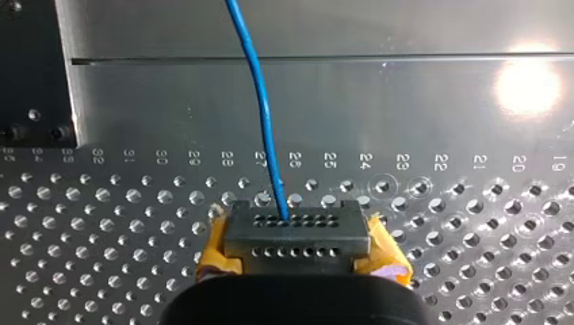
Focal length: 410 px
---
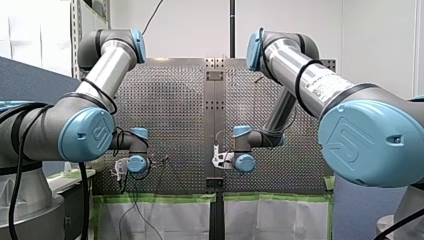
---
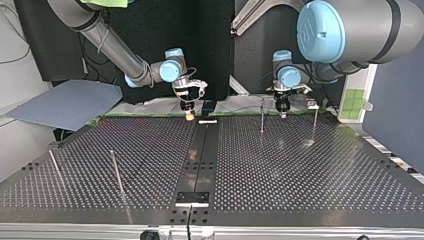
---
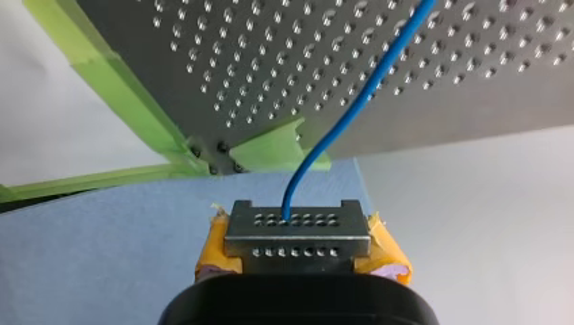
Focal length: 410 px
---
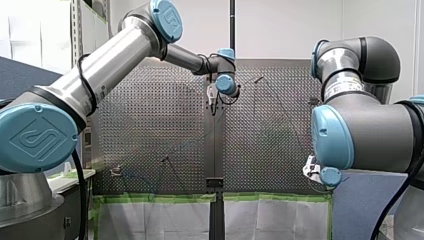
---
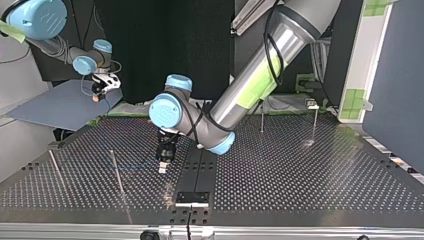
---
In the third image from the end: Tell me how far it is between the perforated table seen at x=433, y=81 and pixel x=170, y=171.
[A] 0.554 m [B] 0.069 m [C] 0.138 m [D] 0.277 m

D

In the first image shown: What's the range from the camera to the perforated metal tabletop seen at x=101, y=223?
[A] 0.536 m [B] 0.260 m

B

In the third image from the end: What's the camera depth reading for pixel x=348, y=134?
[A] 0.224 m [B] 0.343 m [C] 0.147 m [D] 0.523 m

B

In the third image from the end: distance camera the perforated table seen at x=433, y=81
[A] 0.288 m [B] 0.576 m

A

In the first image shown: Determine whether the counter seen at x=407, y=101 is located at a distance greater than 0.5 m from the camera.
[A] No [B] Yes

A

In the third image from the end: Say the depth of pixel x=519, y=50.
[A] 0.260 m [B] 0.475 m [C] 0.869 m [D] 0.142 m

A

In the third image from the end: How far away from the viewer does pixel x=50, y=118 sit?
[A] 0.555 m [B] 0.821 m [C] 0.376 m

C

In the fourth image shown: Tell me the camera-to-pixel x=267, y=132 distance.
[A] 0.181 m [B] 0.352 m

B

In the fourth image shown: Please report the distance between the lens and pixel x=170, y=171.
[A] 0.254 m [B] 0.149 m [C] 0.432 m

C

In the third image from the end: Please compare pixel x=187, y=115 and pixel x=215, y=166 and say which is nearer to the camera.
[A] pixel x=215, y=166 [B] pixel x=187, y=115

B

